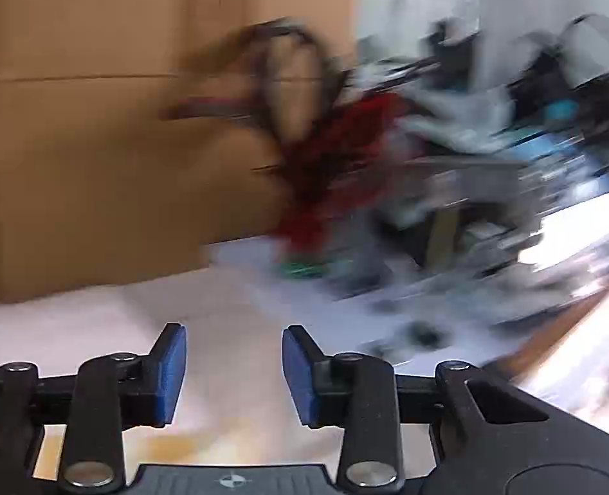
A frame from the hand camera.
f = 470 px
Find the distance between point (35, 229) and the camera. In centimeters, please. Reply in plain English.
The camera is 29.9 cm from point (35, 229).
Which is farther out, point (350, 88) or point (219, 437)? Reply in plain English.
My answer is point (350, 88).
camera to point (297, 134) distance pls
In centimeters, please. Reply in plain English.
About 38.0 cm from the camera.
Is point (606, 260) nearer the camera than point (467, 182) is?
Nope.
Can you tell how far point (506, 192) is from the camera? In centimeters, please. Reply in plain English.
That's 26.0 cm.
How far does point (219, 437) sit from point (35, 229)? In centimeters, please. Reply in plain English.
Roughly 19.8 cm in a straight line.
